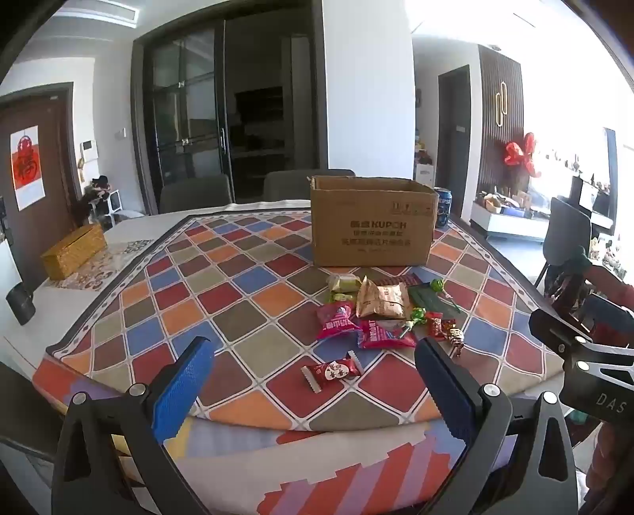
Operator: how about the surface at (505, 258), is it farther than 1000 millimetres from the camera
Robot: Nope
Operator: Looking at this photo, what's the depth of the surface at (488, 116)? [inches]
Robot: About 66.6 inches
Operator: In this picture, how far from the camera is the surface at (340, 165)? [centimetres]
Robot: About 149.9 centimetres
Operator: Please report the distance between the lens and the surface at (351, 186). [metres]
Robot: About 0.509 metres
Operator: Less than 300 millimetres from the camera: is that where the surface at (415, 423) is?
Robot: Yep
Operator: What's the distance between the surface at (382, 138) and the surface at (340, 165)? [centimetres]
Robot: About 35.0 centimetres
